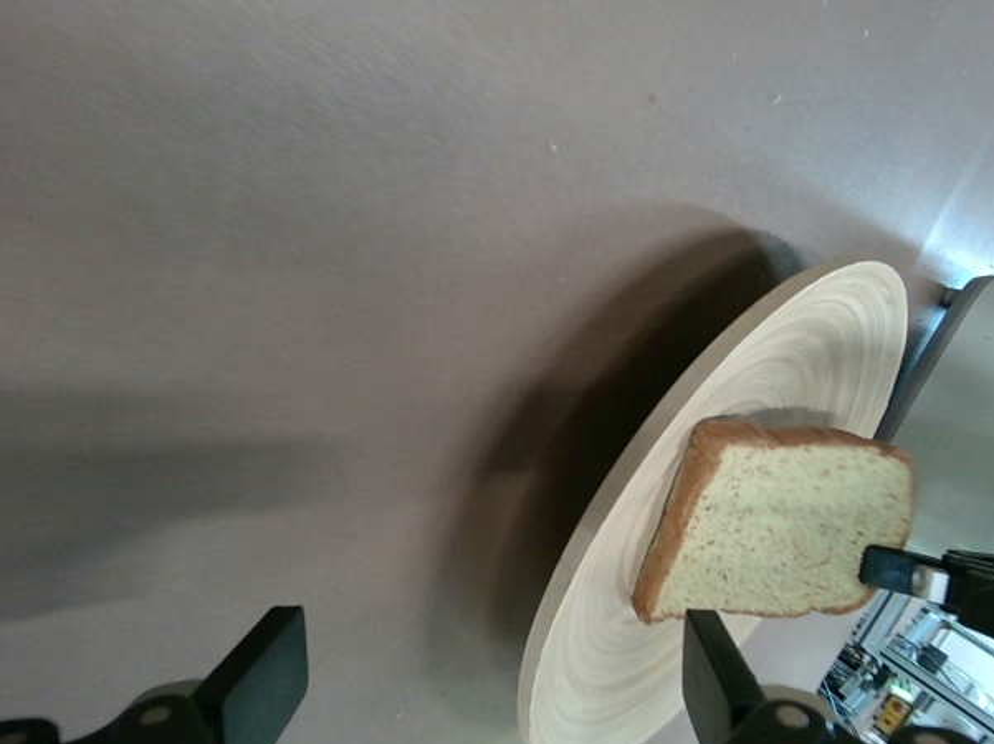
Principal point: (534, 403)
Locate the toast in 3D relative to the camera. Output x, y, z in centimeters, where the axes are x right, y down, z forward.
(12.5, 6.0, 32.5)
